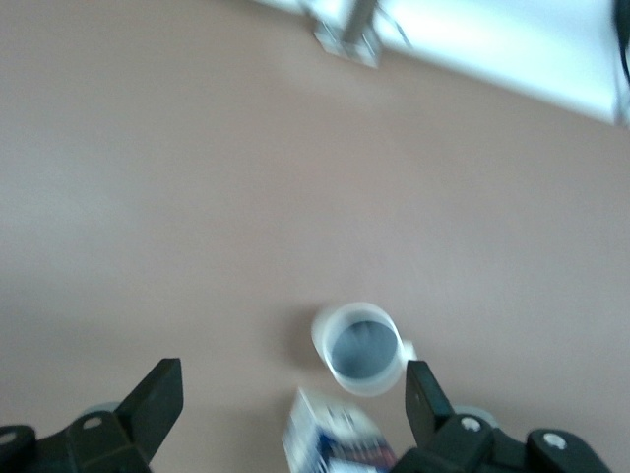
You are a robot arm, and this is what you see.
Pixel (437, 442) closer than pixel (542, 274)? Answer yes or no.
yes

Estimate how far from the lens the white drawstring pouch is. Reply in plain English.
This photo doesn't show any white drawstring pouch.

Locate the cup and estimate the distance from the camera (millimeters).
(362, 348), 431 millimetres

